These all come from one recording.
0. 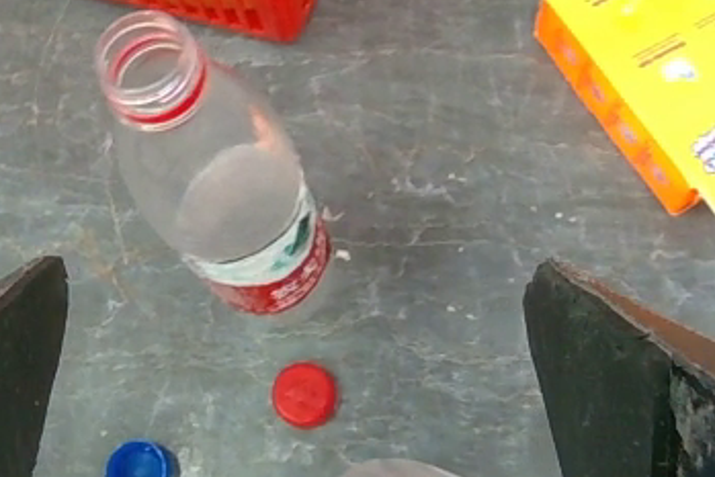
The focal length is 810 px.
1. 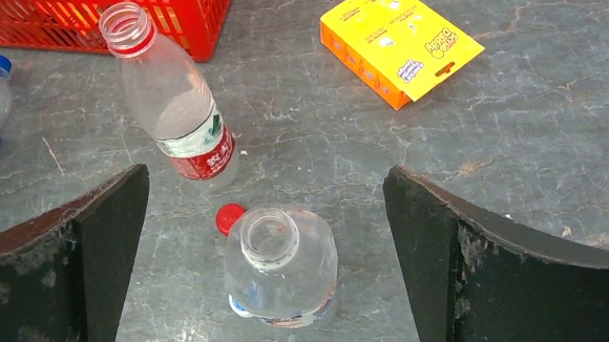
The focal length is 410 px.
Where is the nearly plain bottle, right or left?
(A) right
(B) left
(B)
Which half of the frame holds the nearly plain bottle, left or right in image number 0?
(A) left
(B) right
(A)
